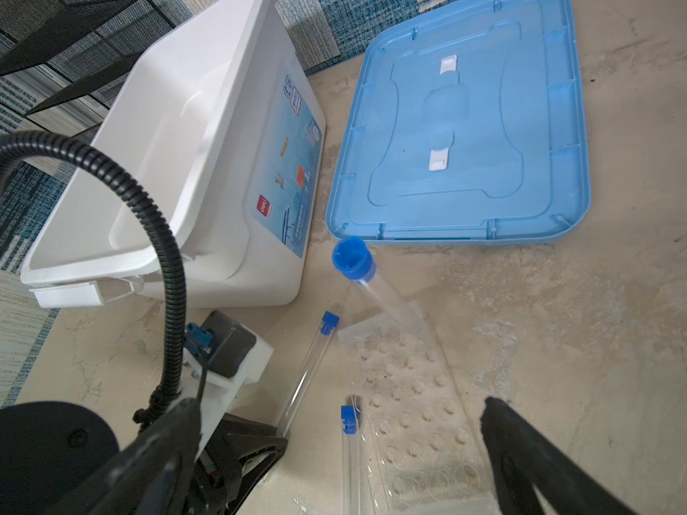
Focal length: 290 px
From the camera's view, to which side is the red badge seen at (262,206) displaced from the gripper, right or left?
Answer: left
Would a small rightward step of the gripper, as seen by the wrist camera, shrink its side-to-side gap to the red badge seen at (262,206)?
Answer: no
